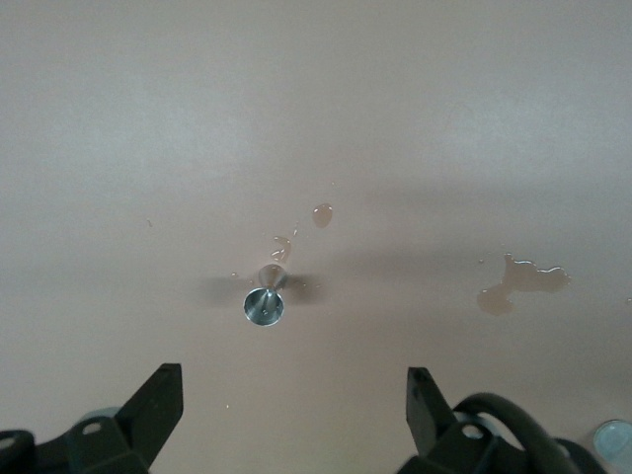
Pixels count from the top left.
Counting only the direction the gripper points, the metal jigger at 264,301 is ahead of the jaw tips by 30 centimeters.
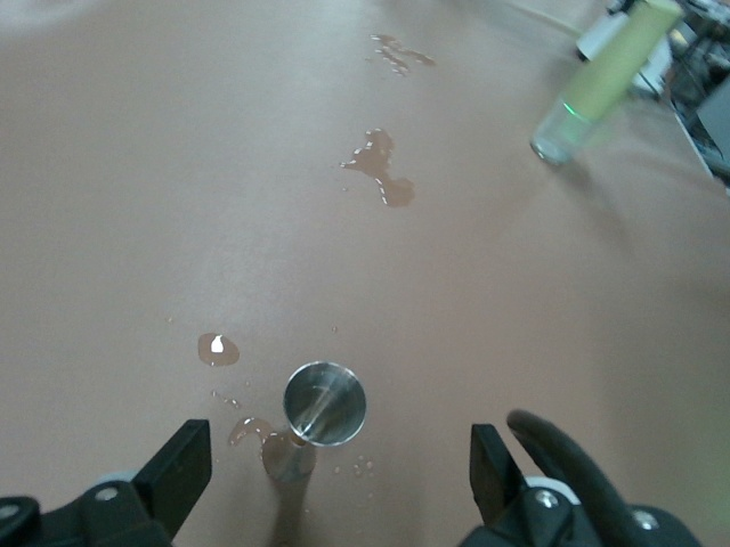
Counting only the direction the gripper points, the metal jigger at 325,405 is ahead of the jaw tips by 9 centimeters.
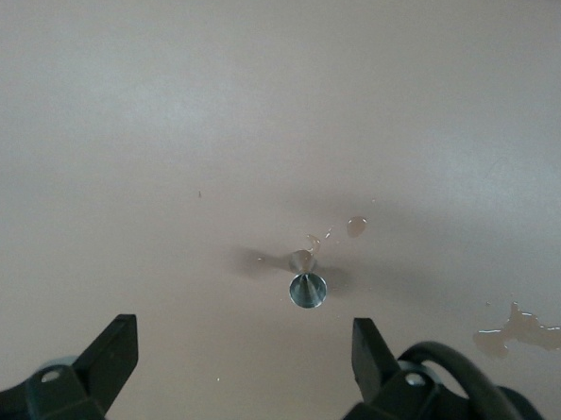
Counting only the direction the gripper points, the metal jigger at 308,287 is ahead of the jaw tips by 31 centimeters.
